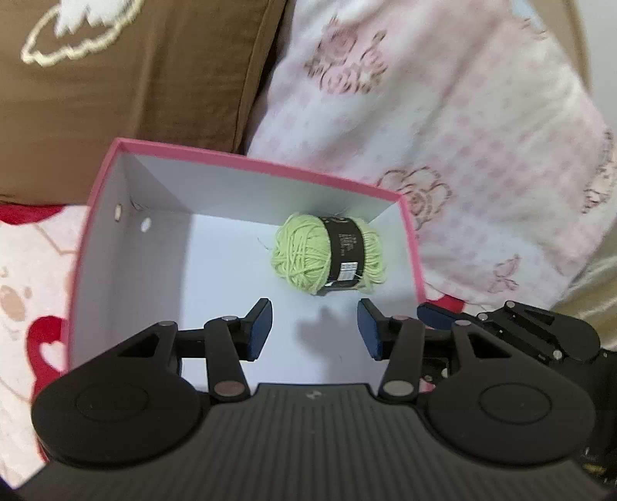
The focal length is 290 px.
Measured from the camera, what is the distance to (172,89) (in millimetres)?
209

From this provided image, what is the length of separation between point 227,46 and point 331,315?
300 mm

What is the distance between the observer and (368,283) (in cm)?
30.2

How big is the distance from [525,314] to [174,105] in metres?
0.327

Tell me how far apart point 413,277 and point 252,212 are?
183mm

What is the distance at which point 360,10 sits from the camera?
0.617 ft

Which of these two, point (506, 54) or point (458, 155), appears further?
point (458, 155)

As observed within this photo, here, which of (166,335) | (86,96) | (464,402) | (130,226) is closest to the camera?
(464,402)

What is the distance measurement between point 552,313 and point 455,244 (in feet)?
0.688

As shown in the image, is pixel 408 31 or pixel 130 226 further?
pixel 130 226

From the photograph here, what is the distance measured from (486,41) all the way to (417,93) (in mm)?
96

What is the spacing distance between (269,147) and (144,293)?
200 mm

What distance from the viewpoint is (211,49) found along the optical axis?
201 millimetres

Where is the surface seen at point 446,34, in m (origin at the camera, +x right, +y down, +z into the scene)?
(0.120, -0.182, 0.186)

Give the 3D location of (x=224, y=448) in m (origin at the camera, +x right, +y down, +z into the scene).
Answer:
(-0.016, 0.039, 0.041)

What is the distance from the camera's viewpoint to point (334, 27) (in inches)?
8.16

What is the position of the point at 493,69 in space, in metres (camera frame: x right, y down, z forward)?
(0.181, -0.168, 0.205)

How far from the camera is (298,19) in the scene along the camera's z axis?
22.5cm

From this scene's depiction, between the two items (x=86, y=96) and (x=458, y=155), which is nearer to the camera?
(x=86, y=96)

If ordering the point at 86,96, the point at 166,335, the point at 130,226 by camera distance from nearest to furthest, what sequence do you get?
1. the point at 166,335
2. the point at 86,96
3. the point at 130,226

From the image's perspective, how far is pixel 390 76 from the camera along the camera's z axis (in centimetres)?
22.0

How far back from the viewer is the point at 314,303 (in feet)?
1.052

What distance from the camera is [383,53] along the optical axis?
0.679 ft
